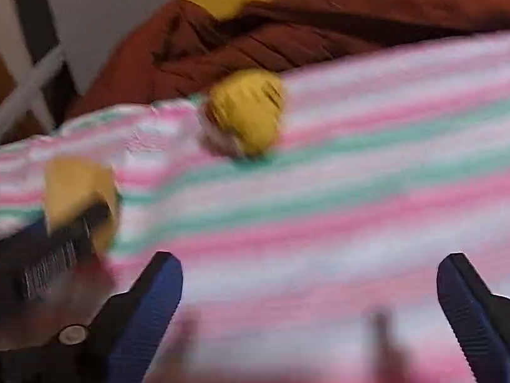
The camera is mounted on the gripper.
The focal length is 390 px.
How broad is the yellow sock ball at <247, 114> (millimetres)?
Approximately 55 mm.
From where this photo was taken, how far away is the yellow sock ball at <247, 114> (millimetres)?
243 mm, roughly.
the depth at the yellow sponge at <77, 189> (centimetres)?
The camera is 22.6 cm from the yellow sponge at <77, 189>.
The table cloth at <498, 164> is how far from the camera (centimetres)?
Depth: 21.4 cm.
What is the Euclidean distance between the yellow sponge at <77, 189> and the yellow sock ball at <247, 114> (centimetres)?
I'd say 12.8 cm.
